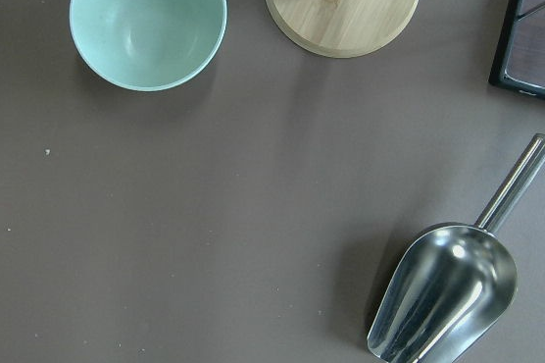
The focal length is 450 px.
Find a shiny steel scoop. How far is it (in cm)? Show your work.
Position in the image: (441, 304)
Opposite edges: (437, 225), (514, 295)
Span in the image = sqrt((514 - 437)^2 + (295 - 225)^2) = 104 px
Real span ≈ 8.6 cm
Depth = focal length * real span / span in the image = 450 * 8.6 / 104 = 37.2 cm
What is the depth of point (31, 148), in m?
0.436
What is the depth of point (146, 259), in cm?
42.7
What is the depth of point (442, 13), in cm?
43.7
